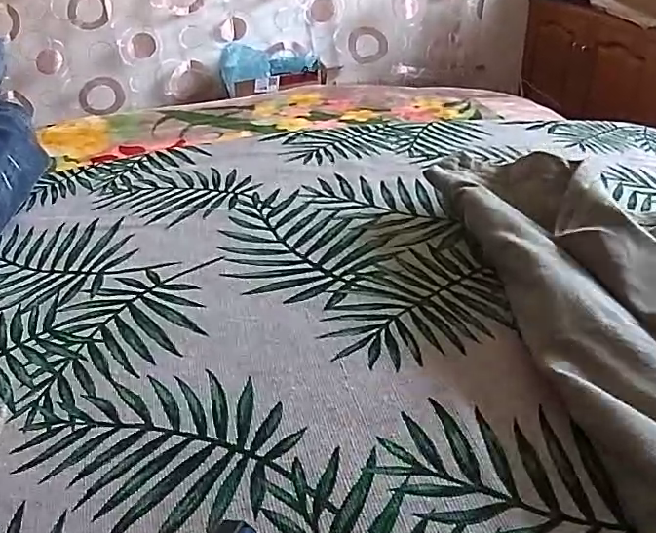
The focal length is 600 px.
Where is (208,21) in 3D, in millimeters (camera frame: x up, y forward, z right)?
(807, 1854, -421)

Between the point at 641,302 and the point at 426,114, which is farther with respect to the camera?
the point at 426,114

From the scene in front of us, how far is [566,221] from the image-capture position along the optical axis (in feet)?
0.897

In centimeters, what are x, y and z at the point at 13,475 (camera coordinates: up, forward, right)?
(-6.3, 17.6, -11.0)

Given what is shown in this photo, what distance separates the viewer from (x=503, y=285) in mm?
251

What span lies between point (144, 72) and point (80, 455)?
1.917 metres

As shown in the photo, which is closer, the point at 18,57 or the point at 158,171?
the point at 158,171

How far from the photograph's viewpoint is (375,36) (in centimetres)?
197.1

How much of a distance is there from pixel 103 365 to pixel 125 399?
0.024 m

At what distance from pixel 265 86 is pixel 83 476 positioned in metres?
1.751

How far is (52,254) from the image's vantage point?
0.301m

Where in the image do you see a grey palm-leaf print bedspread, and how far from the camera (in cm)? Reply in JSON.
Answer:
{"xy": [244, 405], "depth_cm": 20.1}

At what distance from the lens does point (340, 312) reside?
24.5 centimetres

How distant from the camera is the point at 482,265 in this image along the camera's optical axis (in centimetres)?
27.3

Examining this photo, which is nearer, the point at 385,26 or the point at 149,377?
the point at 149,377

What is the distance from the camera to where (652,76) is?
1488mm

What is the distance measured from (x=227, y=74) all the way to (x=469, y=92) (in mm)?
810

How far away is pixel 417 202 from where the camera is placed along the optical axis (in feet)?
1.079
